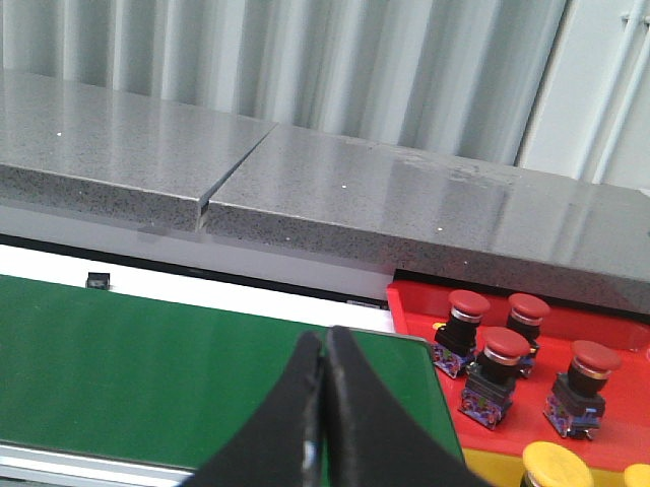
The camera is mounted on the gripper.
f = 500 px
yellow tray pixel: (x=493, y=469)
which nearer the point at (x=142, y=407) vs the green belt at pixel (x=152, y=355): The point at (x=142, y=407).
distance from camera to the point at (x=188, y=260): 23 inches.
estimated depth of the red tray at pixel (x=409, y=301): 22 inches.
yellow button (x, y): (x=557, y=458)
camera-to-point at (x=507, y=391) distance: 16 inches.
